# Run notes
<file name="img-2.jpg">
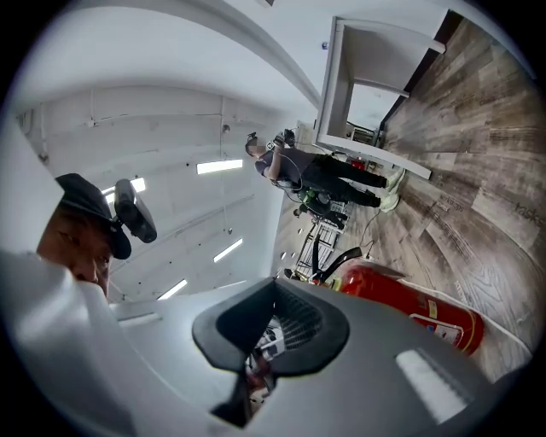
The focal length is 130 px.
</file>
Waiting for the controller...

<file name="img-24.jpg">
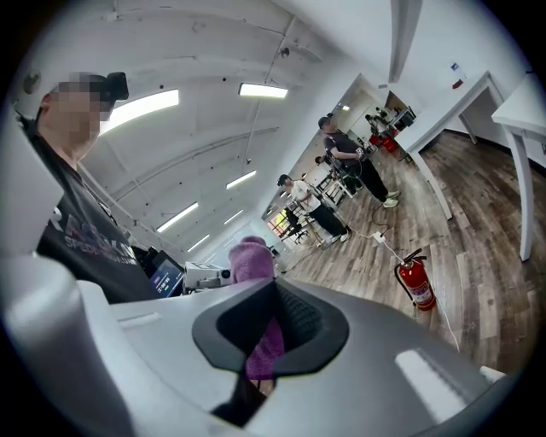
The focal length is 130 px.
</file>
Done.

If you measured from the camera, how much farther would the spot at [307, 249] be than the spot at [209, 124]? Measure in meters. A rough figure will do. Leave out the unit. 1.0
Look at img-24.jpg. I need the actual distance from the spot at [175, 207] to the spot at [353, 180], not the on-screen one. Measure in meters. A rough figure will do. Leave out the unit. 5.4
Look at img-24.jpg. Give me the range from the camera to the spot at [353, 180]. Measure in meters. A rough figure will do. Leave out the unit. 3.4
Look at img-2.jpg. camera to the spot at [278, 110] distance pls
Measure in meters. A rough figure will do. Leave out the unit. 2.7
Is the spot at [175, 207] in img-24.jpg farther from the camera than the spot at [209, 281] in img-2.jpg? No.
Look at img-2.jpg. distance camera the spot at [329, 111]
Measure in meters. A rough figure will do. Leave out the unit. 0.6
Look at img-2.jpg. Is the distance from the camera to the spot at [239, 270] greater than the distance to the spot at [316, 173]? Yes.
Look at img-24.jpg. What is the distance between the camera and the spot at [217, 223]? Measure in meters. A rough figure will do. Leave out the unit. 5.9
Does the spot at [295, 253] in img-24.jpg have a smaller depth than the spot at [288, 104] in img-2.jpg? No.
